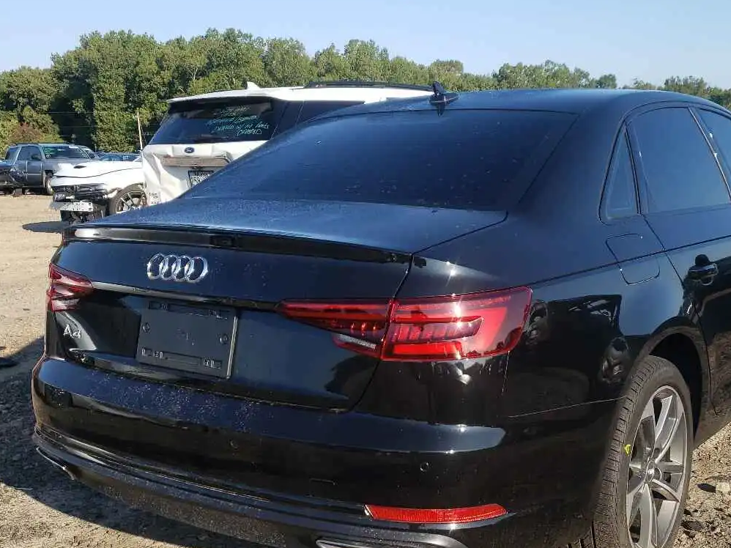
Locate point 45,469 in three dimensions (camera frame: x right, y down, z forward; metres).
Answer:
(-1.46, 0.90, 4.30)

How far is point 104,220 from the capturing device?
3194 millimetres

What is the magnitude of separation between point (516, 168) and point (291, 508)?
1.32 meters

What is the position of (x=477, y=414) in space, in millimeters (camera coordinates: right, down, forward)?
(298, 372, 2401)

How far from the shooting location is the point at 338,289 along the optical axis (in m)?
2.47

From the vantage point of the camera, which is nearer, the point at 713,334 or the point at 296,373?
the point at 296,373

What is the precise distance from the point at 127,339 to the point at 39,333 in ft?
14.9

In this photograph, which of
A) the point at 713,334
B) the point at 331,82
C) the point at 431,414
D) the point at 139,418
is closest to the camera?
the point at 431,414

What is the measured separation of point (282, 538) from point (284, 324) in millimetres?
597

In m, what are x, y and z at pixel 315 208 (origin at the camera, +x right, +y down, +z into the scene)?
(-0.16, -0.21, 2.99)

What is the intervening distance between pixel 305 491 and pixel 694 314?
1.63 meters

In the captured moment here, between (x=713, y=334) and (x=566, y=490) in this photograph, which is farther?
(x=713, y=334)

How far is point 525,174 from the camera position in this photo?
2985 millimetres

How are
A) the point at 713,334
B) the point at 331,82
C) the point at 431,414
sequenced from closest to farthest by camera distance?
1. the point at 431,414
2. the point at 713,334
3. the point at 331,82

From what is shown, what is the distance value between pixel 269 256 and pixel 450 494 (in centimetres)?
83

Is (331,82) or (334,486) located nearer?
(334,486)

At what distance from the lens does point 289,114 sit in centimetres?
889

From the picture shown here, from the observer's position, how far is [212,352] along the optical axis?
106 inches

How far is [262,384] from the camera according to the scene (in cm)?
257

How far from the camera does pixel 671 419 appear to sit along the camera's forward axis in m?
3.21

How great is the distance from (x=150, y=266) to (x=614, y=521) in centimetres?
166

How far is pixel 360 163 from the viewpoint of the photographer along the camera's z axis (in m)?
3.41

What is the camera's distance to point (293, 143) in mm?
3903
